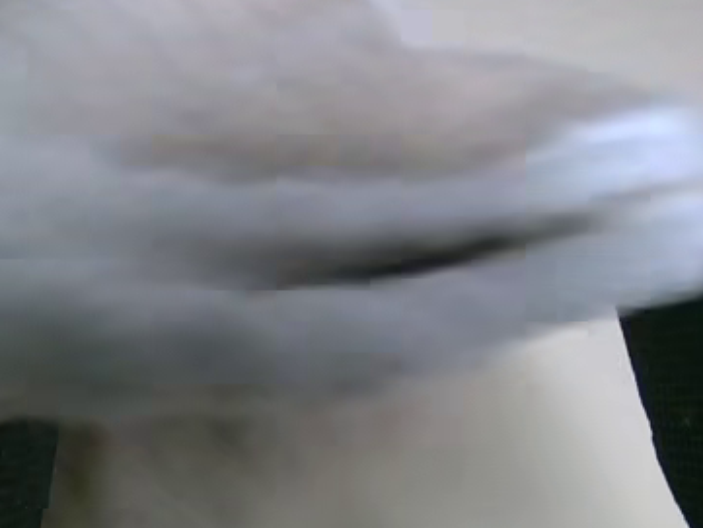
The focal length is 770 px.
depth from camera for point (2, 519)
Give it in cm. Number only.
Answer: 7.4
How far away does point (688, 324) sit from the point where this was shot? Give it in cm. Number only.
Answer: 8.6
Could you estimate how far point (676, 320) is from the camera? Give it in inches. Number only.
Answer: 3.4
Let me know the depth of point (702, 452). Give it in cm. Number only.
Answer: 8.5
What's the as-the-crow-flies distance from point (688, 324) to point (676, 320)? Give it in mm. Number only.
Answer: 2
